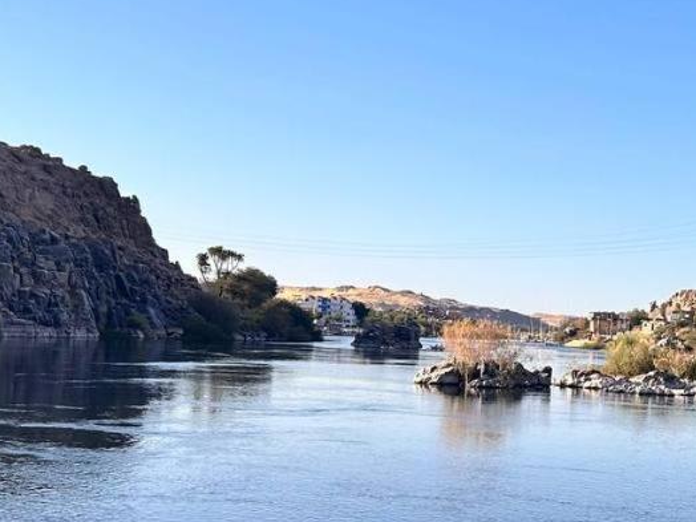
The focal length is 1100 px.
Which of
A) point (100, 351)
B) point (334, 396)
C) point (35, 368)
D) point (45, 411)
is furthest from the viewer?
point (100, 351)

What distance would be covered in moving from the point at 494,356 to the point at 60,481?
28504 millimetres

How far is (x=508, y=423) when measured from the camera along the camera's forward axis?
93.2ft

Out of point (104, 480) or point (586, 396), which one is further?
point (586, 396)

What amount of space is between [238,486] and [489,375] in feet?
87.5

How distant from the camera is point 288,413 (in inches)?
1179

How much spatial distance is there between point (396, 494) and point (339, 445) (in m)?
6.26

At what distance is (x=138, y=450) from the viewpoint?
20.8m

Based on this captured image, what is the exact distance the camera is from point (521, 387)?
42.2 metres

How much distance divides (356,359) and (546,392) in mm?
32787

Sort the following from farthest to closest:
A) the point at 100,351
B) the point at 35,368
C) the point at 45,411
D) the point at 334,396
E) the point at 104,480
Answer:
the point at 100,351 → the point at 35,368 → the point at 334,396 → the point at 45,411 → the point at 104,480

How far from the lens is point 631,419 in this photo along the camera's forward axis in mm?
30208

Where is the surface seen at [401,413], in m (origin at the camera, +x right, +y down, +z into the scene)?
(1.51, 4.27, 30.60)

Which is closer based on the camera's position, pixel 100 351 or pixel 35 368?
pixel 35 368

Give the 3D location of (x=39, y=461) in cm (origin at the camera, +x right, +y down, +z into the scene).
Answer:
(-505, 334, 1885)

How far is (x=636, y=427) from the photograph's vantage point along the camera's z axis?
2770 centimetres

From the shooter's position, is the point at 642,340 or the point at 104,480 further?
the point at 642,340

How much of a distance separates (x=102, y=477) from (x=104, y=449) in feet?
11.7

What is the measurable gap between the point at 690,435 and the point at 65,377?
81.8 ft

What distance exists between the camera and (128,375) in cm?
4560

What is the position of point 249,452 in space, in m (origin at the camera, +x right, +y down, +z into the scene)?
(-1.84, 3.62, 20.99)

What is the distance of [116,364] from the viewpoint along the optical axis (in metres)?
54.4

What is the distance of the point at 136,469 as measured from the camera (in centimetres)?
1827
